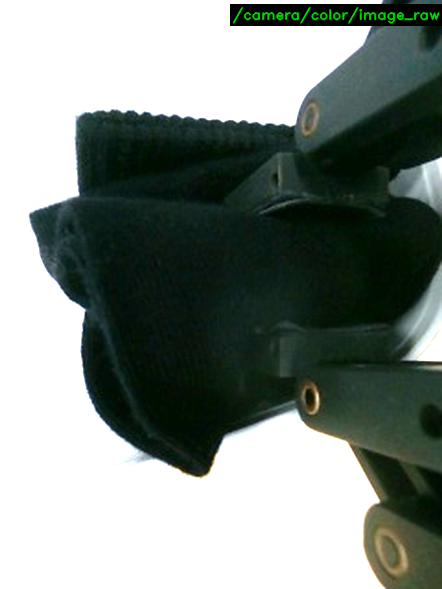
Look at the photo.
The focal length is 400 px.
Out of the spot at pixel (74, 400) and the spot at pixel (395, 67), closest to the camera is the spot at pixel (395, 67).
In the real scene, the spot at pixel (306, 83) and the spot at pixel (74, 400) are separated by 0.129 m, point to point.
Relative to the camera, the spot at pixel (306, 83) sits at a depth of 0.132 m.
